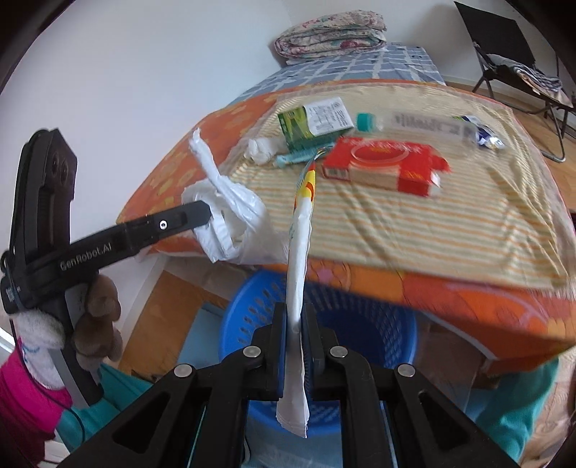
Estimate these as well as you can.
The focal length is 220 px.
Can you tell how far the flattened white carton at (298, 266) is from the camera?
~4.4 inches.
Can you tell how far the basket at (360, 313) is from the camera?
~16.6 inches.
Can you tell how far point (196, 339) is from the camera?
~23.1 inches.
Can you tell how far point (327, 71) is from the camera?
~30.0 inches.
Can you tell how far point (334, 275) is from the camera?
~8.7 inches.
